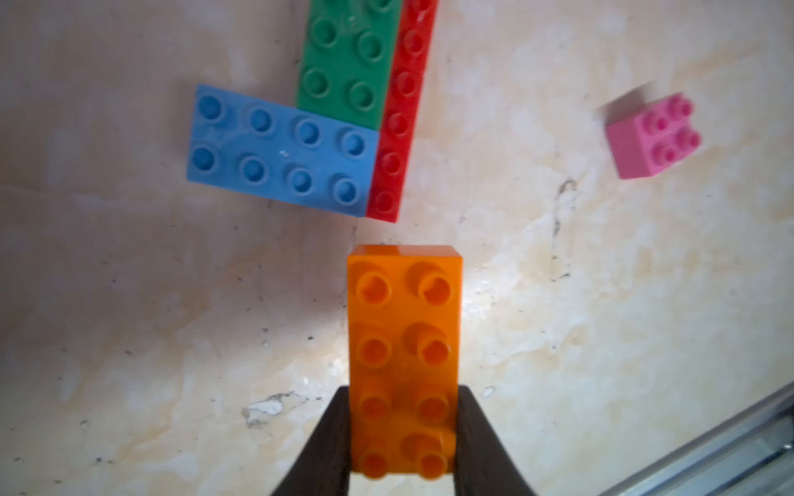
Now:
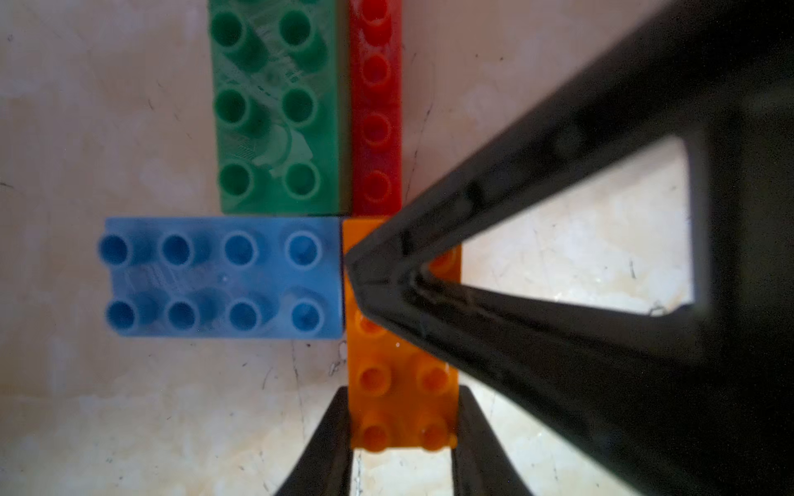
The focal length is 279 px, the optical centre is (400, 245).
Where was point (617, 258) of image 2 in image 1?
[547, 139]
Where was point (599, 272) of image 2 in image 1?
[535, 147]
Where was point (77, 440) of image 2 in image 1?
[69, 239]
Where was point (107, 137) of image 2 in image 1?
out of view
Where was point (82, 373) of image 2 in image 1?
[84, 171]
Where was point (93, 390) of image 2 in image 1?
[95, 190]
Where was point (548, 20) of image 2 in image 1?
out of view
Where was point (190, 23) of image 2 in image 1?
out of view
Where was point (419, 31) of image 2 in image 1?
out of view
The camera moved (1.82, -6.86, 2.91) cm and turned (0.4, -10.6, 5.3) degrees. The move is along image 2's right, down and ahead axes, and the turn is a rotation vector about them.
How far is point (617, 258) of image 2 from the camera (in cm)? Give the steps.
Same point in image 1: (547, 139)
Lens distortion: small
With the camera's turn undone = (547, 139) rotated by (-0.4, 10.6, -5.3) degrees = (608, 111)
Shift in y = 111 - 258 = -147 px
Pixels from centre = 111 - 245 = -134 px
Depth = (focal length * move down - pixels from centre * move ahead) / shift = (279 * (-6.86) - (-134) * 2.91) / (-147) = (-1913.94 - (-389.94)) / (-147) = -1524 / (-147) = 10.4 cm
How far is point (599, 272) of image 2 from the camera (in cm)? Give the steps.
Same point in image 1: (535, 147)
Lens distortion: small
With the camera's turn undone = (535, 147) rotated by (-0.4, 10.6, -5.3) degrees = (594, 122)
Shift in y = 122 - 272 = -150 px
Pixels from centre = 122 - 245 = -123 px
Depth = (focal length * move down - pixels from centre * move ahead) / shift = (279 * (-6.86) - (-123) * 2.91) / (-150) = (-1913.94 - (-357.93)) / (-150) = -1556.01 / (-150) = 10.4 cm
